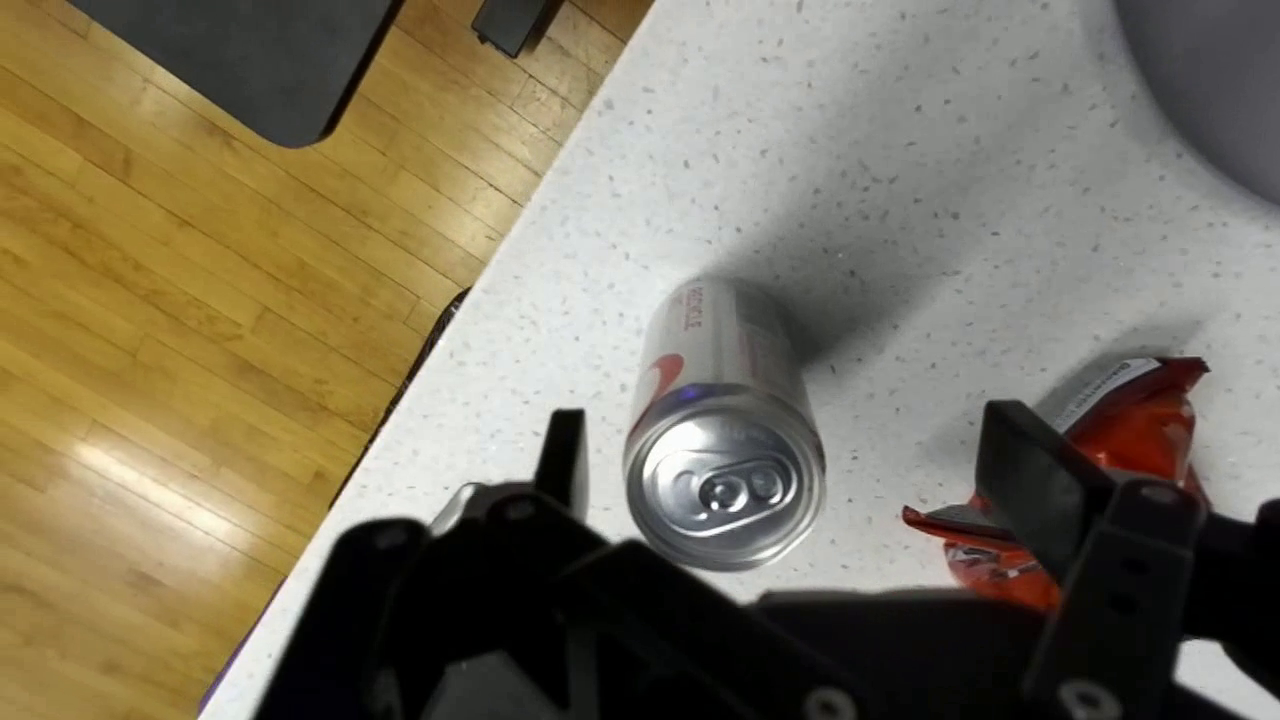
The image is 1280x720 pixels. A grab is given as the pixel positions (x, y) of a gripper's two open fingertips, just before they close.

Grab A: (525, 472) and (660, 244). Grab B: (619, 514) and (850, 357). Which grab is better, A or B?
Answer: B

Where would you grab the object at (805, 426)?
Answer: [[597, 437], [849, 422]]

